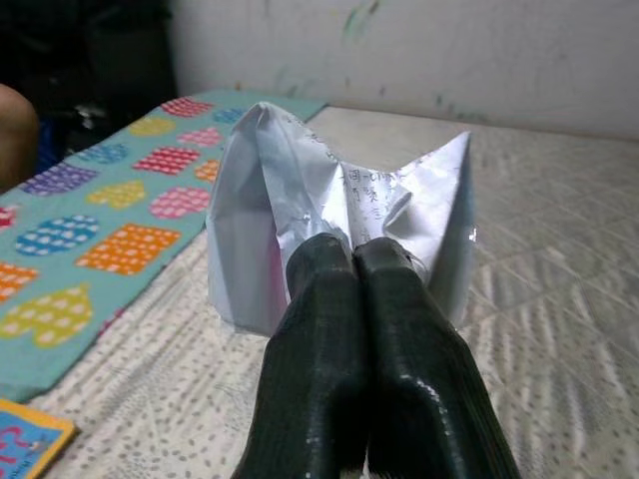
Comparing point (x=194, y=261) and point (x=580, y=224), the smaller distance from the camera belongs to point (x=194, y=261).
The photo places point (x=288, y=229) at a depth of 12.3 cm.
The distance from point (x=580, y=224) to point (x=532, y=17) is 64.3 cm.
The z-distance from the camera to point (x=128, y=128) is 115.1 cm.
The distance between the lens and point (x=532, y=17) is 109.8 cm.
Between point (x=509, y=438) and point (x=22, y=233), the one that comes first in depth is point (x=509, y=438).
